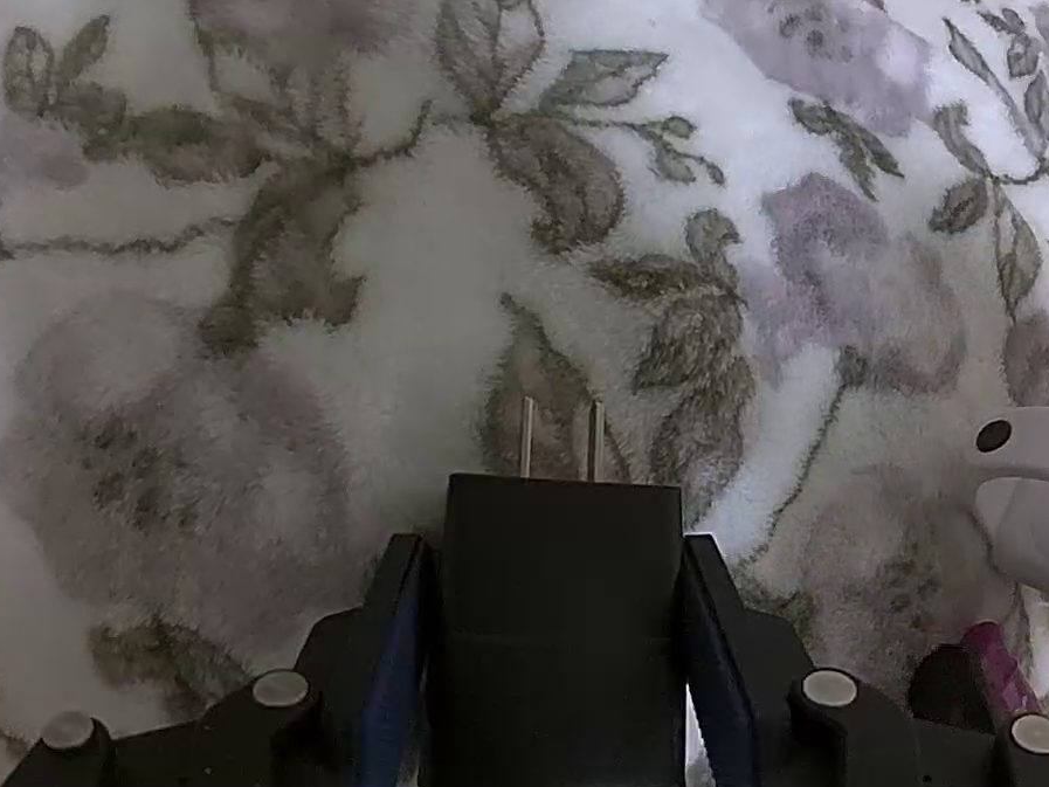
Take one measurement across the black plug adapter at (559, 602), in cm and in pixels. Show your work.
Real span: about 3.5 cm
Edge pixels: (436, 602), (676, 602)
Span in pixels = 676 - 436 = 240 px
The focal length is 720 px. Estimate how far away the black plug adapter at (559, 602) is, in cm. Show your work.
Depth = focal length * real span / span in pixels = 720 * 3.5 / 240 = 10.5 cm
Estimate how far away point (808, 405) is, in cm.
15.0
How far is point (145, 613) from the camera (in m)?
0.111
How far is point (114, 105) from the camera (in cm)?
12.8
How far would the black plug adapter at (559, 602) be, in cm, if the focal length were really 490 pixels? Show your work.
Depth = focal length * real span / span in pixels = 490 * 3.5 / 240 = 7.1 cm
